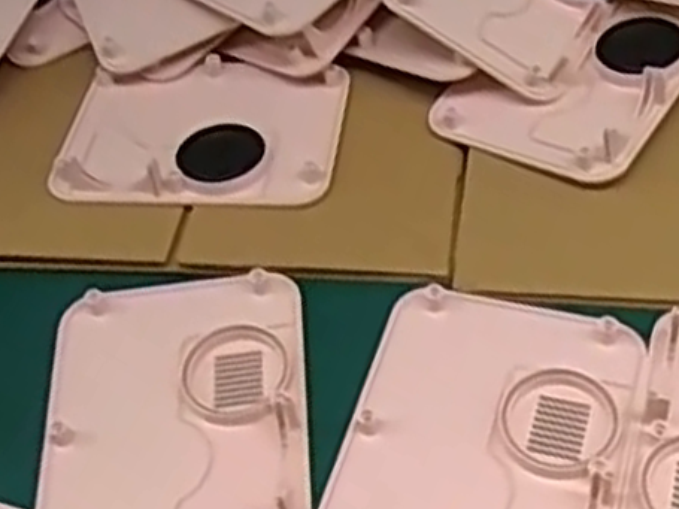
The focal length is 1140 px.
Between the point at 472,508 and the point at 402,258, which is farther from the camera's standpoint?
the point at 402,258

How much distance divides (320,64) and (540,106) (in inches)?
4.14

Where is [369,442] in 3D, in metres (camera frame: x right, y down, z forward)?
(0.011, 0.067, 0.410)

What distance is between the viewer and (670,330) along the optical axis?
16.44 inches

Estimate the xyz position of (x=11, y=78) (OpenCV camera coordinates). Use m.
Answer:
(-0.163, -0.087, 0.564)

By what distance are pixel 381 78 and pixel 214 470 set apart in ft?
0.707

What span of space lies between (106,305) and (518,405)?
6.71 inches

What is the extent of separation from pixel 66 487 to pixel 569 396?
0.605 feet

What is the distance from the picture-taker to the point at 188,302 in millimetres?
457

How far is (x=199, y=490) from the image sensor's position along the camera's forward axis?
1.333ft

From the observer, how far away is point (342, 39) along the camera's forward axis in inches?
20.87

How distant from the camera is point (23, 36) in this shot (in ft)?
1.868

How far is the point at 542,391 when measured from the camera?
412mm

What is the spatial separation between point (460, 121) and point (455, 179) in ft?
0.111

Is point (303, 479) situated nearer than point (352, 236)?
Yes

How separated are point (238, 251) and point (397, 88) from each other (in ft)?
0.393

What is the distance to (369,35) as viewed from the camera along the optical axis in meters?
0.534

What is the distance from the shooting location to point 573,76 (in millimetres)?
503

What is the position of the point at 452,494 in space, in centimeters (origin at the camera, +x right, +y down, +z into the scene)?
(3.9, 8.2, 39.2)

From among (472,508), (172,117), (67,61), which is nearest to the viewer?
(472,508)

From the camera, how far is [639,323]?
0.425 meters

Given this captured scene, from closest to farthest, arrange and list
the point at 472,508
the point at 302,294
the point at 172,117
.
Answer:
1. the point at 472,508
2. the point at 302,294
3. the point at 172,117

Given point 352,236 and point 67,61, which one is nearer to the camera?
point 352,236
